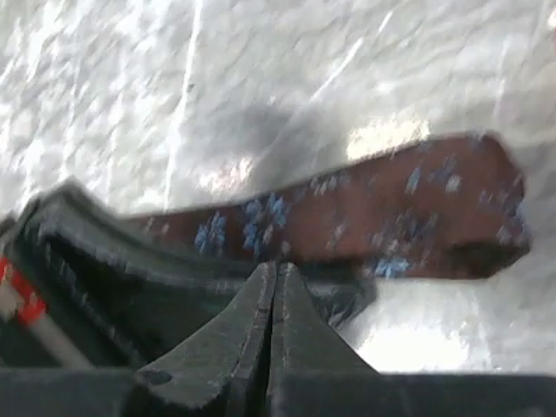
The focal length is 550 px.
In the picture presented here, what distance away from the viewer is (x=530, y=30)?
190 millimetres

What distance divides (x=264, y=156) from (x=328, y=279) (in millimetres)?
65

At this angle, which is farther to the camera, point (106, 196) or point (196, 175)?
point (106, 196)

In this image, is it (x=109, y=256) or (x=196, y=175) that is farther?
(x=196, y=175)

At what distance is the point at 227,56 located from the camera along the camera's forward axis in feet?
0.827

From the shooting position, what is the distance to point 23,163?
325 mm

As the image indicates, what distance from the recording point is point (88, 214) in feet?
0.608

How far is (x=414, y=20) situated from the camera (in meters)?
0.209

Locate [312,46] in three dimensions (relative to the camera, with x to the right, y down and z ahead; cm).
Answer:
(1.4, -6.8, 23.1)

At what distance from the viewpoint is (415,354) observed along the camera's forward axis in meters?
0.217

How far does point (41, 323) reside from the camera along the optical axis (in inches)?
6.21

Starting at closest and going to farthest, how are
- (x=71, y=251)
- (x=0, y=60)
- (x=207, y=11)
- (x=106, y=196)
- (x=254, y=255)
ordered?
(x=71, y=251), (x=254, y=255), (x=207, y=11), (x=106, y=196), (x=0, y=60)

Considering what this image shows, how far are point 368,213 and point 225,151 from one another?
9.2cm

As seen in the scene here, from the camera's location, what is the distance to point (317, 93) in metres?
0.231

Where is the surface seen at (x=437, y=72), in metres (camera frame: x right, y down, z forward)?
(0.061, -0.052, 0.206)

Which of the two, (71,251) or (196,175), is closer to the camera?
(71,251)

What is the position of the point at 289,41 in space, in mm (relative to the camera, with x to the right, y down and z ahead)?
(5, -72, 236)

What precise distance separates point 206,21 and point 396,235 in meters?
0.143

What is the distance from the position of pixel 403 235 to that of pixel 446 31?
0.083 m

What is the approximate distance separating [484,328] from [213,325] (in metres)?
0.138

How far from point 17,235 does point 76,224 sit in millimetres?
18

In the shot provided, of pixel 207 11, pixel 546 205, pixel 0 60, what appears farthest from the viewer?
pixel 0 60

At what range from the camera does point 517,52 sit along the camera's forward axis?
19.2 cm
